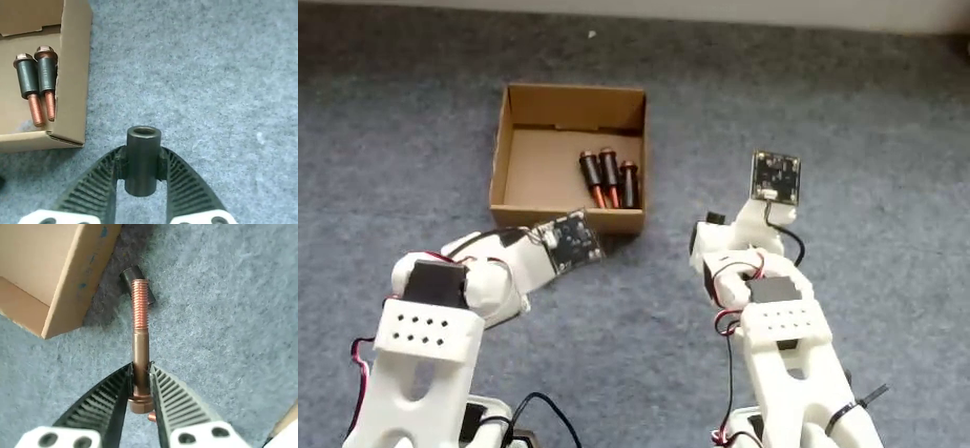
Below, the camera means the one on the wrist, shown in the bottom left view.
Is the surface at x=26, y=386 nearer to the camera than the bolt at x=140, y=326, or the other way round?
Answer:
the bolt at x=140, y=326
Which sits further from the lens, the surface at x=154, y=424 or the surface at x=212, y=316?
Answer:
the surface at x=154, y=424
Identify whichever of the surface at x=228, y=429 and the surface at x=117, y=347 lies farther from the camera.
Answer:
the surface at x=117, y=347
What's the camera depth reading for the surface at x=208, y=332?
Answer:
7.0 in
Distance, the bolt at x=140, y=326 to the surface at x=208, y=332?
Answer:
3.2 in
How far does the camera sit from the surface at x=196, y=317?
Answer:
7.0 in
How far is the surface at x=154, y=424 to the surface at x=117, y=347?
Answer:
3.5 in
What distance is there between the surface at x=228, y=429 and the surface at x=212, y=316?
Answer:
4.5 in
